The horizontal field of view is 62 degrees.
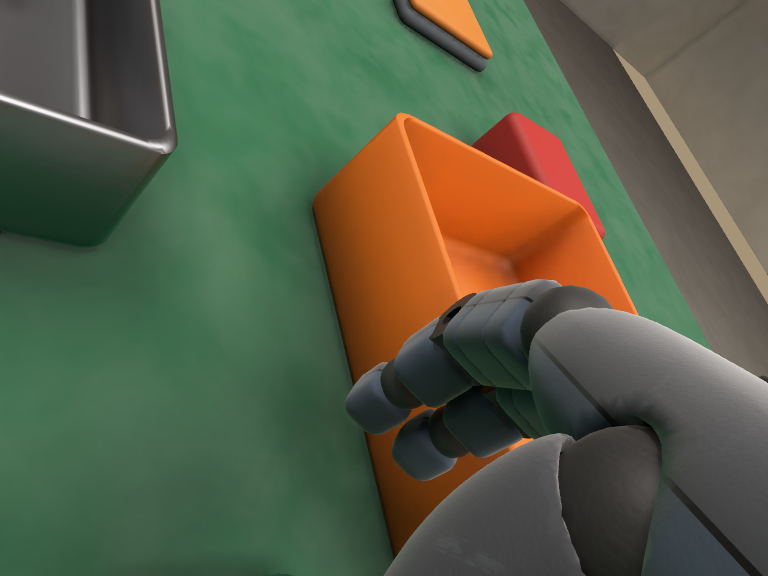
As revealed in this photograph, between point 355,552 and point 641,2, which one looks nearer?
point 355,552

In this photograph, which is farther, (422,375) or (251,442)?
(251,442)

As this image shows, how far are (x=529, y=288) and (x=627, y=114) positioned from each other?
6.105 m

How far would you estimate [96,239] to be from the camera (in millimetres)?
189

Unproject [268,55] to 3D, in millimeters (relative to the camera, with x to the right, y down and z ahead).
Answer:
(-59, -118, 325)

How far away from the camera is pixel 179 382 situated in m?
0.192

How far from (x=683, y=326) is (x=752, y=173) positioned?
7039 millimetres

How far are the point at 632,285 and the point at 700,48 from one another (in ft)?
25.962

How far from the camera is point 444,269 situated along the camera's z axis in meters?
0.215

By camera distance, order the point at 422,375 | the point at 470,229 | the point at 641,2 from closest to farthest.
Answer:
the point at 422,375, the point at 470,229, the point at 641,2

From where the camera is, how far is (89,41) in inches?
9.12

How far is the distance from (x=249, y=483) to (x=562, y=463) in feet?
0.449

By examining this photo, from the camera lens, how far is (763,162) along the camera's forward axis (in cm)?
648.5

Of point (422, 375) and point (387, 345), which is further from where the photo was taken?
point (387, 345)

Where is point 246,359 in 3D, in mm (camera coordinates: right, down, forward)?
(-46, 24, 214)

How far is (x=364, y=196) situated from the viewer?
0.827 feet

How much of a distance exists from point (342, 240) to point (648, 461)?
7.83 inches

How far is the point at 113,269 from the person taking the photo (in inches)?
7.74

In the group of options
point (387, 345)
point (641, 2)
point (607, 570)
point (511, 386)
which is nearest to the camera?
point (607, 570)

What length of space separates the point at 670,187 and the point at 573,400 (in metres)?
5.740

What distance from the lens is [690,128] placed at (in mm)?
7092

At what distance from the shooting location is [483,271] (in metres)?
0.354

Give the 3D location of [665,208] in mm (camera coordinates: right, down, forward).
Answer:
(2089, -590, 4729)
